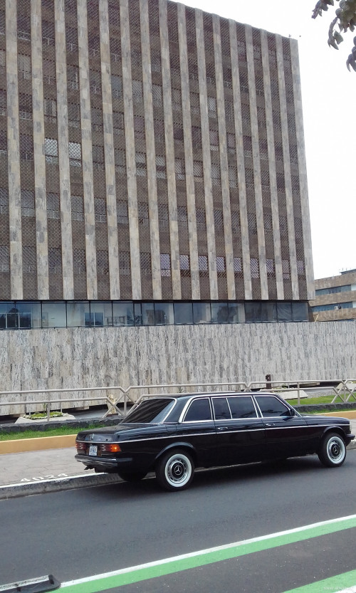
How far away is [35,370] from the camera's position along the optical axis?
30.3 meters

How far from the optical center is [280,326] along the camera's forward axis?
128ft

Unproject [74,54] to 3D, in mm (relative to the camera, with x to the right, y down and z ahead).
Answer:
(-6489, -15163, 34781)

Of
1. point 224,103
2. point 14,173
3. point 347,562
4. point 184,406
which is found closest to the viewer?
point 347,562

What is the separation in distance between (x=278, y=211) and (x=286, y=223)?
1.14 metres

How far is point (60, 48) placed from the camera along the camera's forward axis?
113 ft

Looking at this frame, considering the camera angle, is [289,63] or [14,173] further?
[289,63]

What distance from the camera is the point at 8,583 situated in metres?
5.14

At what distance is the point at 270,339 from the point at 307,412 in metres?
20.1

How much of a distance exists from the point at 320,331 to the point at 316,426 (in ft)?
99.0

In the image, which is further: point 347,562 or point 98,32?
point 98,32

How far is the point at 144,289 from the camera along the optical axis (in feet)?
117

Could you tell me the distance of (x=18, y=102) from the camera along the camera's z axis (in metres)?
32.9

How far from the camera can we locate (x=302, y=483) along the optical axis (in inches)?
374

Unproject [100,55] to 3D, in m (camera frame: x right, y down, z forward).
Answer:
(-5.00, -15.43, 35.59)

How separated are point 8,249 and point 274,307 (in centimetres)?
1941

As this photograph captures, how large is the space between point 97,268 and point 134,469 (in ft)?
86.1

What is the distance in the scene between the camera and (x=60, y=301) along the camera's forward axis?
3350cm

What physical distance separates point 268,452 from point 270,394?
1180mm

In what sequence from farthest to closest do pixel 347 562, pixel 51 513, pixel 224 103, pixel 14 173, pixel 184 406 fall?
pixel 224 103 > pixel 14 173 > pixel 184 406 > pixel 51 513 > pixel 347 562

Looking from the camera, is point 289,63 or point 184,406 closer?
point 184,406

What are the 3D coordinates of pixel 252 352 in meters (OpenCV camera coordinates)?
(4.98, 3.76, 37.16)

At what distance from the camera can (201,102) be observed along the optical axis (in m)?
38.8
